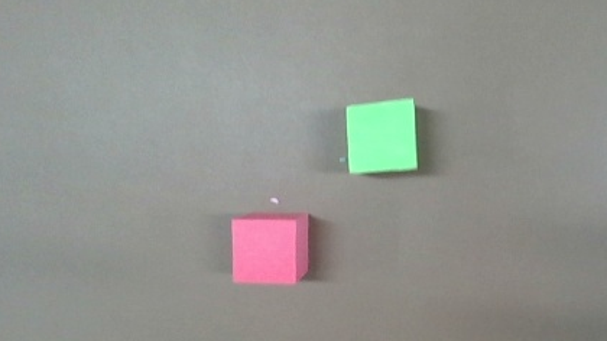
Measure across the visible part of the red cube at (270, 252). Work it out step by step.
Actual size ≈ 6.6 cm
Endpoints: (270, 214), (270, 283)
Size in pixels = 283 - 214 = 69 px
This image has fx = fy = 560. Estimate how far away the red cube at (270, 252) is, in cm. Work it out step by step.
Depth = focal length · actual size / size in pixels = 560 · 6.6 / 69 = 53.6 cm
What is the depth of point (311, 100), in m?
0.550
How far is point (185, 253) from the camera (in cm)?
58.3
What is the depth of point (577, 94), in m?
0.534
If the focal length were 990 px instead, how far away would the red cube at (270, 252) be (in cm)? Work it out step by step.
Depth = focal length · actual size / size in pixels = 990 · 6.6 / 69 = 94.7 cm
